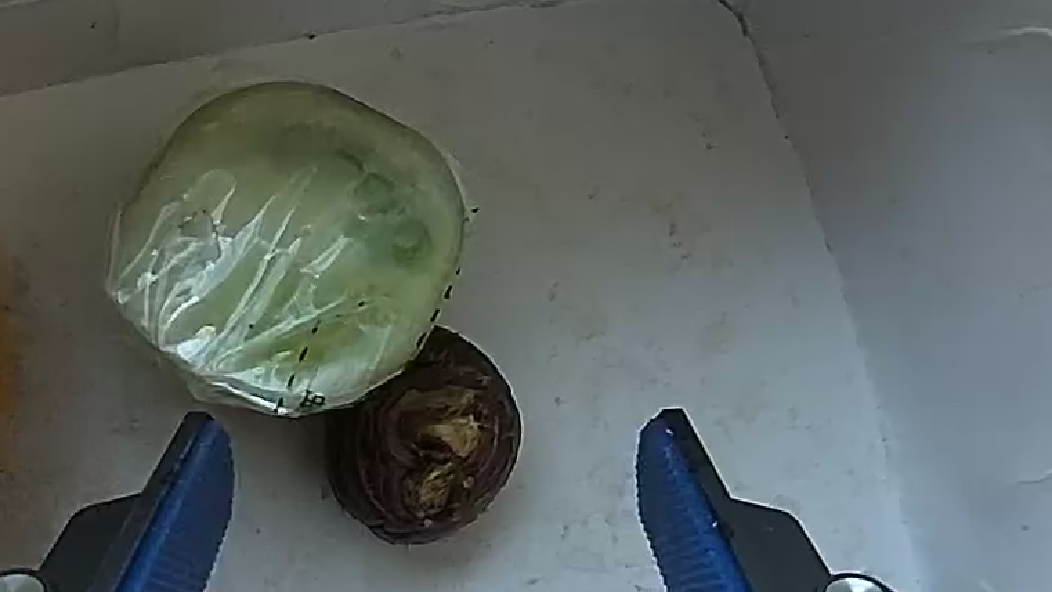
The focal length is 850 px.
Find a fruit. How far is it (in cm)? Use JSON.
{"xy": [425, 448], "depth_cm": 14.5}
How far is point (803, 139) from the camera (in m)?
0.206
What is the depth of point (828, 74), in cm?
19.4
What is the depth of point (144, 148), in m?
0.169
